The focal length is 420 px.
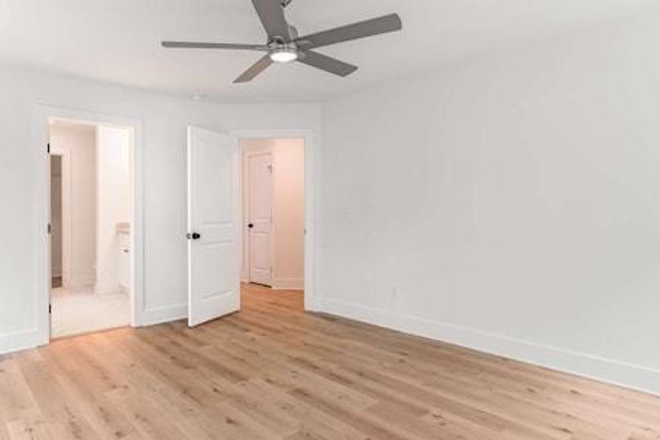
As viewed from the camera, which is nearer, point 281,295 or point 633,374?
point 633,374

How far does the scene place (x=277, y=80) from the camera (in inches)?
157

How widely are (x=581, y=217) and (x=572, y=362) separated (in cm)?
106

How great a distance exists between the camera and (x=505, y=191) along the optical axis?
365 cm

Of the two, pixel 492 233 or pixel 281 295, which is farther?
pixel 281 295

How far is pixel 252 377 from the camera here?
3014 mm

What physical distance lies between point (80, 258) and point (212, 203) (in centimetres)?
308

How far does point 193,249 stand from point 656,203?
148 inches

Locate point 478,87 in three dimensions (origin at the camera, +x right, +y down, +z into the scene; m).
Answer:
(1.24, -1.13, 3.76)

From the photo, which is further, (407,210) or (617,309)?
(407,210)

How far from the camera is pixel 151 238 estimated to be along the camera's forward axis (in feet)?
14.1

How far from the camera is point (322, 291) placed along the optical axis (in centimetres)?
500

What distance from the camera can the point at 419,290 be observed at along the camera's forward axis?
4.19 meters

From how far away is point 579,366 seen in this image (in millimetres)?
3298

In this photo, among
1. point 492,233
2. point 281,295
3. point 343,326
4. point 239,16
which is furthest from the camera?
point 281,295

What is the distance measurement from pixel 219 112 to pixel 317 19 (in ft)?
7.99

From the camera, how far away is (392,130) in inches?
172

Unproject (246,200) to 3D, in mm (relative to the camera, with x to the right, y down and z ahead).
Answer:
(-1460, -341, 7139)

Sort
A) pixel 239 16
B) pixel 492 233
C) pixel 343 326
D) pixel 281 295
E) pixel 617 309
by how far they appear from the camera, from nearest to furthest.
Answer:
1. pixel 239 16
2. pixel 617 309
3. pixel 492 233
4. pixel 343 326
5. pixel 281 295

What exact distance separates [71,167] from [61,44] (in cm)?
369

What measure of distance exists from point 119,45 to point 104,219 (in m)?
3.39

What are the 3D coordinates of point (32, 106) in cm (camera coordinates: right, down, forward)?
(-262, -100, 341)

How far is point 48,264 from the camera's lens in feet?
11.6
